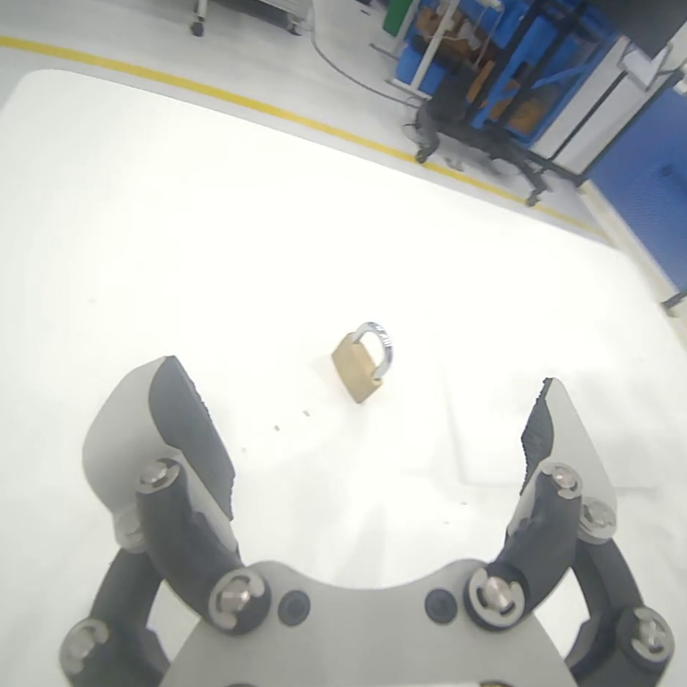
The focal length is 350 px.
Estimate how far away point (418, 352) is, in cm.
32.8
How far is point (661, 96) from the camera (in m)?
2.67
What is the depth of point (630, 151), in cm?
293.4
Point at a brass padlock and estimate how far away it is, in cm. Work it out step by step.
Pixel: (357, 371)
Endpoints: (348, 333), (381, 383)
Apparent size = sqrt((381 - 348)**2 + (383 - 333)**2) = 60 px
Real size ~ 4.2 cm
Depth = focal length * real size / apparent size = 350 * 4.2 / 60 = 24.5 cm
